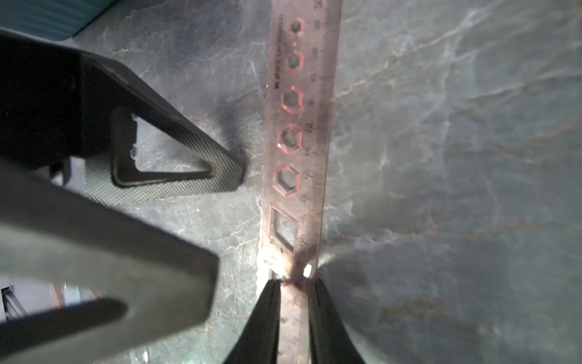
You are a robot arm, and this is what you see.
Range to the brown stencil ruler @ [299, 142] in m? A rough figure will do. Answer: 0.10 m
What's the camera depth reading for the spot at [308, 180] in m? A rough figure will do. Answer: 0.10 m
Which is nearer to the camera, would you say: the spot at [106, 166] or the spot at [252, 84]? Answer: the spot at [106, 166]
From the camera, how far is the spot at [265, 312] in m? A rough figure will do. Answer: 0.08 m
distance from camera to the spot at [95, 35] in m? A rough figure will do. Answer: 0.18 m
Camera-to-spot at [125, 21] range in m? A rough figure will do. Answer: 0.16 m
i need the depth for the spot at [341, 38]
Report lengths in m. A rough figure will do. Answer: 0.09 m
